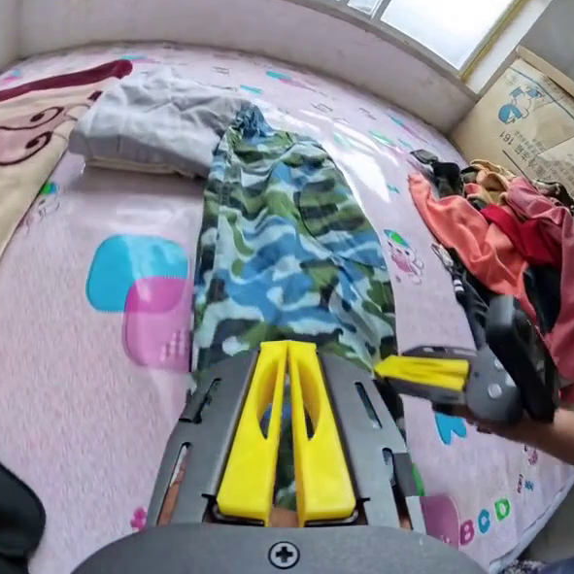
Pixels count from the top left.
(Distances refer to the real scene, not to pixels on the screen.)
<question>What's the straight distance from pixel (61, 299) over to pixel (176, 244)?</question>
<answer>Around 183 millimetres, point to point.</answer>
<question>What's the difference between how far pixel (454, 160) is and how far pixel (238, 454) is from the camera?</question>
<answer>1383 millimetres.</answer>
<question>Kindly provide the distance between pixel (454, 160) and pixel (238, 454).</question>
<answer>It comes to 1928 millimetres.</answer>
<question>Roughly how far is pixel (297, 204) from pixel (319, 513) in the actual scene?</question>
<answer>Roughly 471 millimetres in a straight line.</answer>
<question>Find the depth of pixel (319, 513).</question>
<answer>That's 51 millimetres.</answer>
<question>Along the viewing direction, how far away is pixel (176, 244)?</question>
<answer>It's 394 millimetres away.</answer>
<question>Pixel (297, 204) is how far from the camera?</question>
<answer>I'd say 477 millimetres.</answer>
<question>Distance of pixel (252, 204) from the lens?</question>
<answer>Maybe 453 millimetres.</answer>
